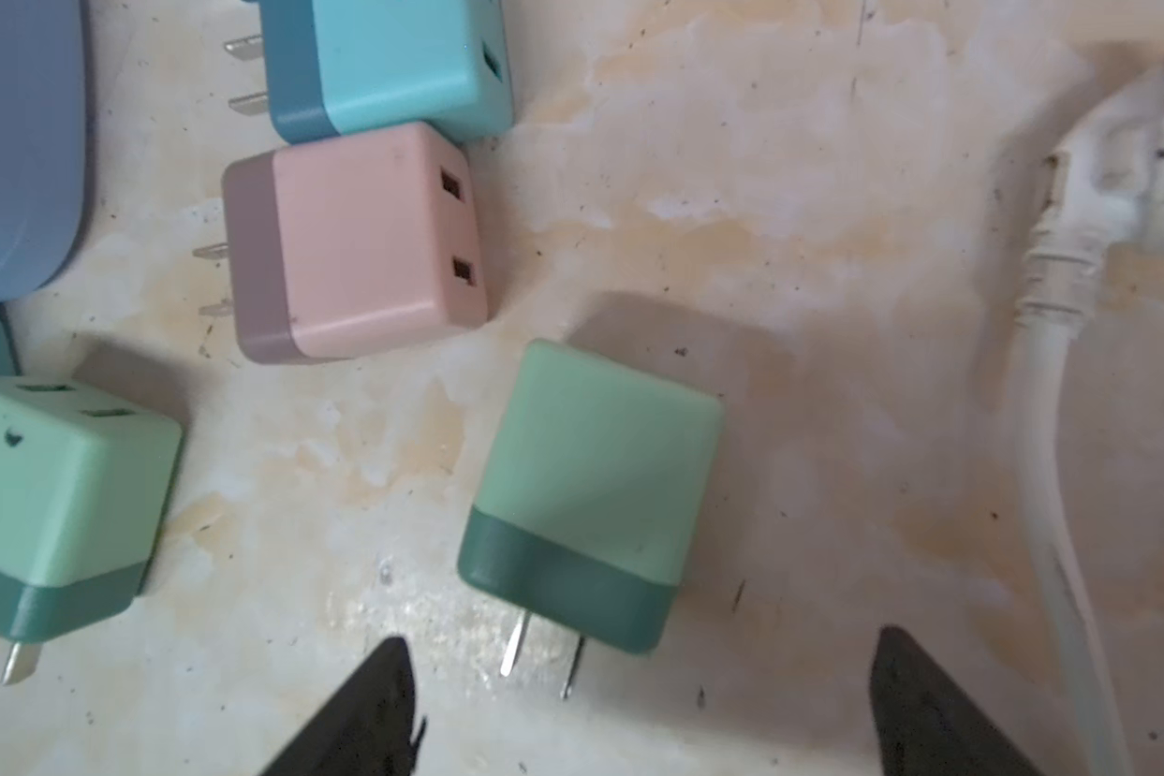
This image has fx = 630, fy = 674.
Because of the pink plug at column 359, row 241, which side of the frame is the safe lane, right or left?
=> right
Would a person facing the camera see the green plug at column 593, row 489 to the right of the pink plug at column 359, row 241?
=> no
